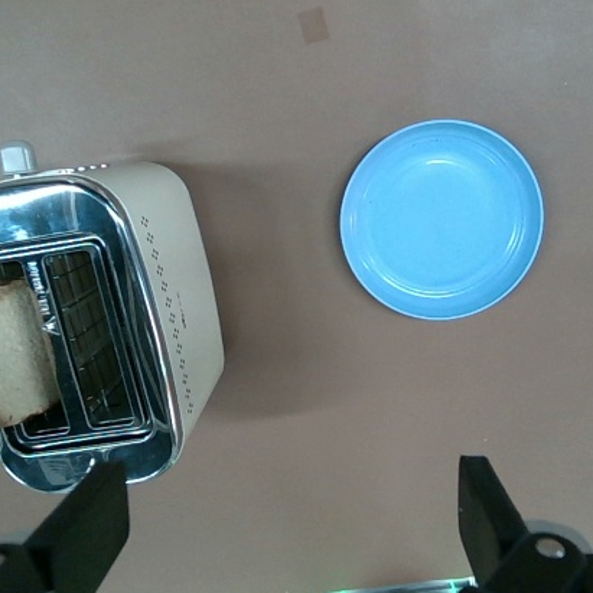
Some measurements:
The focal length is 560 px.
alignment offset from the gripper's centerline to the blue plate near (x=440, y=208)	118 millimetres to the right, 76 millimetres up
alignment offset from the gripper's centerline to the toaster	153 millimetres to the left, 56 millimetres up
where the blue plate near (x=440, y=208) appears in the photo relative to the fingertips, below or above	above
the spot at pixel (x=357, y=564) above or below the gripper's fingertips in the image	below
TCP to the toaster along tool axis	236 millimetres
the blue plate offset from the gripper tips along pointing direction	405 millimetres
